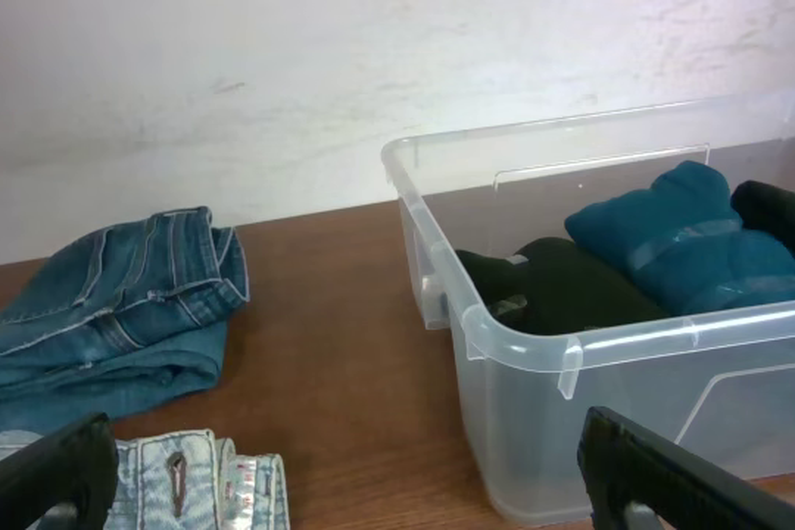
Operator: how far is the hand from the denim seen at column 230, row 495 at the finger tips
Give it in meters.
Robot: ~0.194 m
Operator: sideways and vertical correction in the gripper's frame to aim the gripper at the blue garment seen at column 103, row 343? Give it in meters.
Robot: left by 0.181 m and down by 0.132 m
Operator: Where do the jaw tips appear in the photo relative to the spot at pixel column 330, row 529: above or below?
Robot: above
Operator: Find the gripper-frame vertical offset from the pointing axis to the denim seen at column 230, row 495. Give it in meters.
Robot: down by 0.151 m
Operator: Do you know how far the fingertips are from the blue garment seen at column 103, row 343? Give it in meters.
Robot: ~0.312 m
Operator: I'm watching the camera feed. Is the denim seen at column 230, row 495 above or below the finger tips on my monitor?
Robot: below
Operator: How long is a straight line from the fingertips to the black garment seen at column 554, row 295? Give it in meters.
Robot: ~0.263 m
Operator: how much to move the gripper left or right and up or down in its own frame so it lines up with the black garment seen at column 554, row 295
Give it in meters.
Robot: right by 0.136 m and down by 0.086 m
